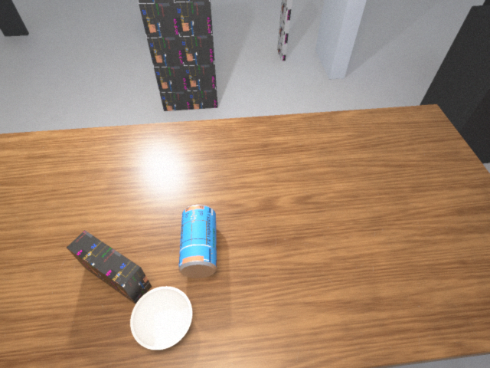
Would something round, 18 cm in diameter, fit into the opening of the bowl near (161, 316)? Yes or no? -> no
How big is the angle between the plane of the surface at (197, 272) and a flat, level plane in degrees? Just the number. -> 90
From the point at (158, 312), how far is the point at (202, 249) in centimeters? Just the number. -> 13
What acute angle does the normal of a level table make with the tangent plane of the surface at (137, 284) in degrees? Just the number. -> 0
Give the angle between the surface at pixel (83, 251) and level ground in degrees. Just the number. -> 0
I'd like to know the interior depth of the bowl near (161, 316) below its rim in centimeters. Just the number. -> 2
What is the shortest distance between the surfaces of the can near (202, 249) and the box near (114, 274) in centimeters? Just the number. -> 5
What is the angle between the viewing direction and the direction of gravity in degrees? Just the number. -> 38
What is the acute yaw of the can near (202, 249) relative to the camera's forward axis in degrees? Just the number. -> 5
